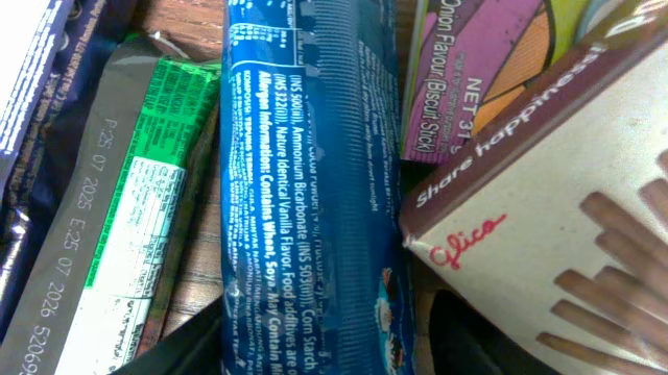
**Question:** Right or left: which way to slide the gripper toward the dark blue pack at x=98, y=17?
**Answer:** Left.

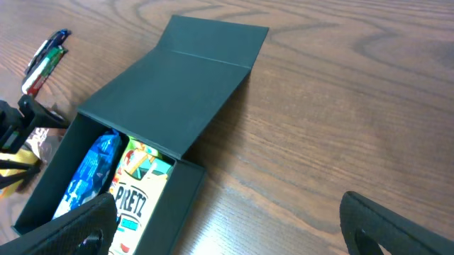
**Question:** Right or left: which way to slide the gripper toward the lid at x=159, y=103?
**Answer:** Left.

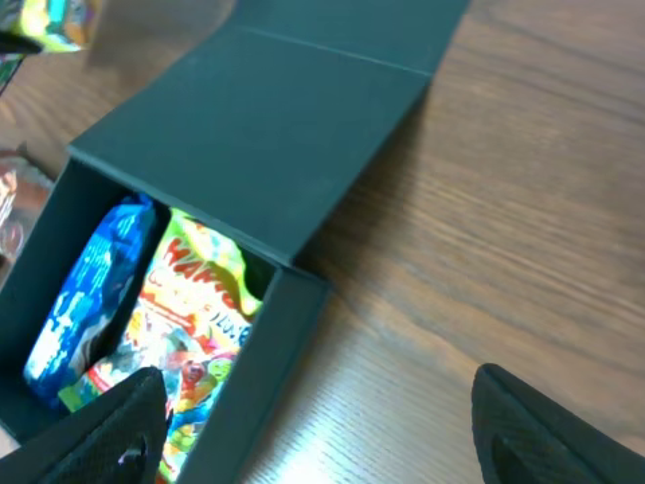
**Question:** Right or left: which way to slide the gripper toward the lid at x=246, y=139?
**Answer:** Left.

